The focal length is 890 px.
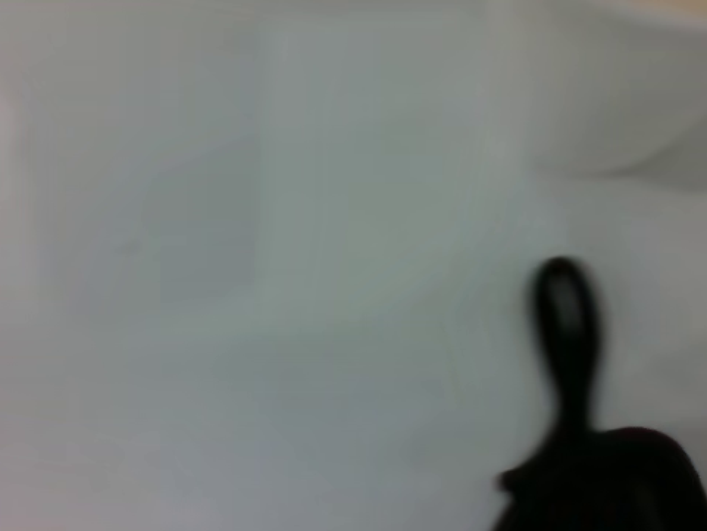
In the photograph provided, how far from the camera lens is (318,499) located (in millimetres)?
187

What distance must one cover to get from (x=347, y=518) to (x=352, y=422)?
0.065ft

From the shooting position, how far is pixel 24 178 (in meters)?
0.206

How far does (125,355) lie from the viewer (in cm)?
19.5

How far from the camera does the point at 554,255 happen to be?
20.1 centimetres

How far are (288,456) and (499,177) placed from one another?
0.259ft

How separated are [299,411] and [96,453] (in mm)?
44

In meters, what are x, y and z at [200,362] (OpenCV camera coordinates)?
(-0.034, 0.021, 0.195)

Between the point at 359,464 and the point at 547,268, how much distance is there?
2.38 inches

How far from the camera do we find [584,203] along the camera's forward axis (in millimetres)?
204

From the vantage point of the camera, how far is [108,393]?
19.3 centimetres

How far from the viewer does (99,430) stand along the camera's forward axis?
0.191 metres

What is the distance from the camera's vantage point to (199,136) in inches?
8.21

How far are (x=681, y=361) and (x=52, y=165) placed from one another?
148mm

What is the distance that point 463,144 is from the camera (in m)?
0.208

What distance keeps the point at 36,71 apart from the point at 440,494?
135 mm

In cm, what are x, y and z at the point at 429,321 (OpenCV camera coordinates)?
(1.7, 1.2, 19.7)

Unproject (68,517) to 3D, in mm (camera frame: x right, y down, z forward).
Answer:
(-60, 53, 187)
